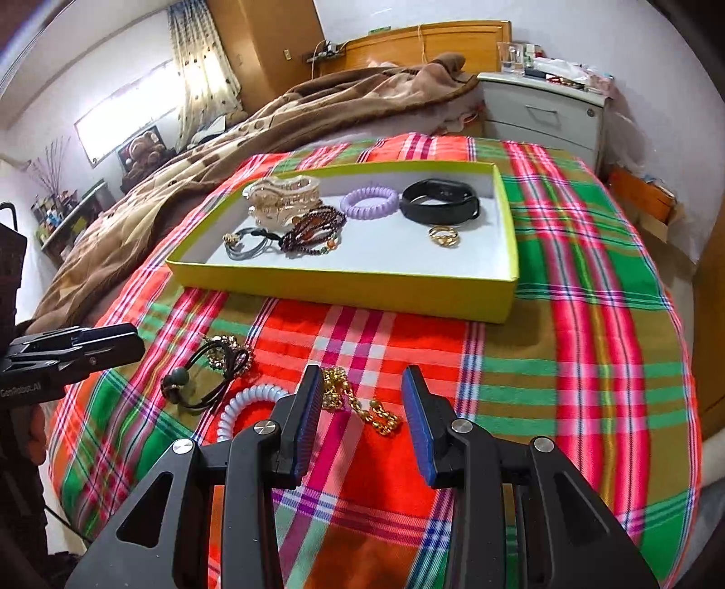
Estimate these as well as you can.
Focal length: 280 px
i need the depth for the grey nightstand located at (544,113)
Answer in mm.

The grey nightstand located at (544,113) sits about 520 mm away.

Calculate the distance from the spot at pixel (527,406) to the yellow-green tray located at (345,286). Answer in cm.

It's about 11.4 cm.

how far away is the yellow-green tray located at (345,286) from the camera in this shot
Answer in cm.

Close to 15.3 cm.

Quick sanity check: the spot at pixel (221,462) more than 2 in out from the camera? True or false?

True

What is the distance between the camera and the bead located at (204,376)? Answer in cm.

It's roughly 16.2 cm from the lens.

